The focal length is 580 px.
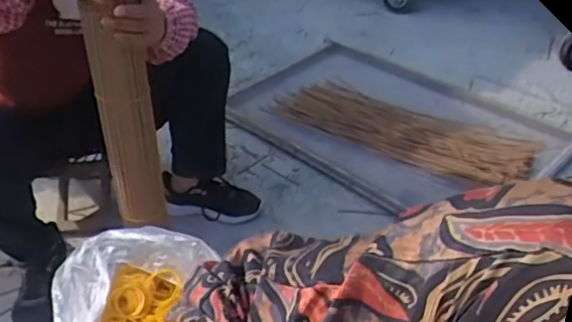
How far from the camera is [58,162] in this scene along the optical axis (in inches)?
48.03

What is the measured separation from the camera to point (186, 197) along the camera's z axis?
127.6 centimetres

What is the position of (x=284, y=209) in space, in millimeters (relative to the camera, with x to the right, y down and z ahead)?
(-3, 111, 1336)

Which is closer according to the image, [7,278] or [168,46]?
[168,46]

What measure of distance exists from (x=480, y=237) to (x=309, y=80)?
154.6 centimetres

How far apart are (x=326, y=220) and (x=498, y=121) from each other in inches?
25.01

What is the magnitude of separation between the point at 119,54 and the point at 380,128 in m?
0.914

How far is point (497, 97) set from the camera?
175.7 centimetres

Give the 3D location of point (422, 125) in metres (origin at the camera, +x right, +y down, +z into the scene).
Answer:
(0.379, -0.098, 1.600)

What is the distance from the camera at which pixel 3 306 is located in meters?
1.109

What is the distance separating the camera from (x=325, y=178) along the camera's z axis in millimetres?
1417

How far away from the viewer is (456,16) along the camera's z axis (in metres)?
2.113

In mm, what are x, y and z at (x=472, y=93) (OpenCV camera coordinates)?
(574, -207, 1780)

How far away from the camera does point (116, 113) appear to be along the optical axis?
84.6 cm

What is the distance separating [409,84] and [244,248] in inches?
61.42

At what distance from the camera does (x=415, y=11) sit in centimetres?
220.3

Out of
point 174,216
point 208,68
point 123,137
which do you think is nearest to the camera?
point 123,137

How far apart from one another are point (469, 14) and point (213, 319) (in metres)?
2.007

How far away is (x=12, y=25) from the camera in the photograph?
0.761 m

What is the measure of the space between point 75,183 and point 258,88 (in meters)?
0.618

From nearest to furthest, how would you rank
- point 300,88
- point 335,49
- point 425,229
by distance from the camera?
point 425,229, point 300,88, point 335,49

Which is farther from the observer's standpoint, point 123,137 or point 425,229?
point 123,137

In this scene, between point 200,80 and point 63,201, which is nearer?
point 200,80
